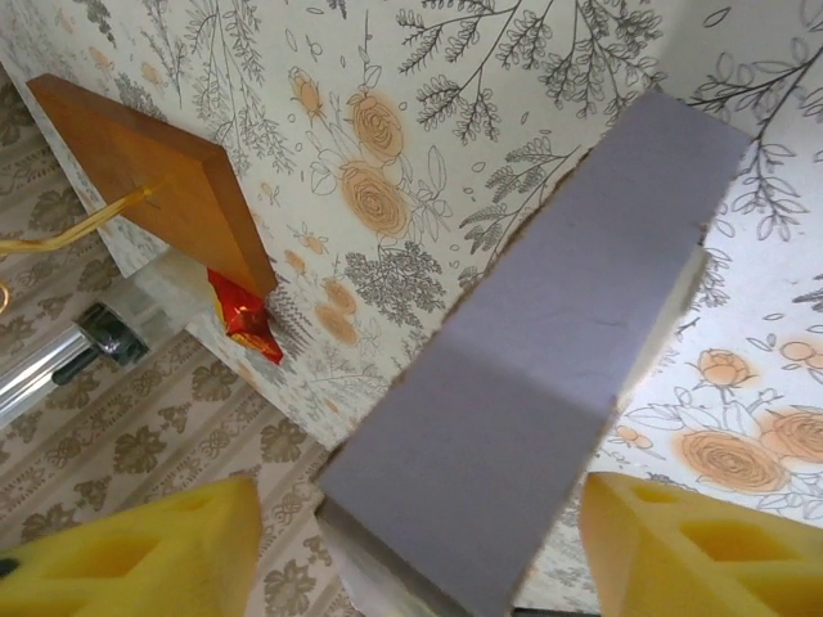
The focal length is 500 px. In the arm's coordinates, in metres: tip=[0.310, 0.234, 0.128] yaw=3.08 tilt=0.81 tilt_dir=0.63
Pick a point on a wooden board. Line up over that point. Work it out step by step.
Wooden board: pixel (126, 151)
Where the gripper would land: (662, 181)
Offset right in the image: about -0.322 m
Offset up in the image: about -0.108 m (as if seen from straight overhead; perspective puts the point's pixel above the landing spot)
Image right, in the arm's axes = (cos(yaw), sin(yaw)) = (cos(3.08), sin(3.08)) = (-0.998, 0.062)
Image up, in the arm's axes = (-sin(yaw), cos(yaw)) = (-0.062, -0.998)
Move = offset right * image right + offset up * image up = -0.322 * (-0.998, 0.062) + (-0.108) * (-0.062, -0.998) = (0.328, 0.088) m
Goal = tip + move = (0.310, 0.234) + (0.328, 0.088) = (0.638, 0.322) m
Length of the move = sqrt(0.328^2 + 0.088^2) = 0.340 m
Lined up to begin with (within 0.02 m)? 0.340 >= 0.02, so no
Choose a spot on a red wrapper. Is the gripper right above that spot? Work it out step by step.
Red wrapper: pixel (241, 311)
Where the gripper would land: (662, 181)
Offset right in the image: about -0.233 m
Offset up in the image: about -0.209 m
Image right, in the arm's axes = (cos(yaw), sin(yaw)) = (cos(3.08), sin(3.08)) = (-0.998, 0.062)
Image up, in the arm's axes = (-sin(yaw), cos(yaw)) = (-0.062, -0.998)
Move = offset right * image right + offset up * image up = -0.233 * (-0.998, 0.062) + (-0.209) * (-0.062, -0.998) = (0.245, 0.194) m
Goal = tip + move = (0.310, 0.234) + (0.245, 0.194) = (0.555, 0.428) m
Length of the move = sqrt(0.245^2 + 0.194^2) = 0.313 m
Lined up (within 0.02 m)? 0.313 >= 0.02, so no
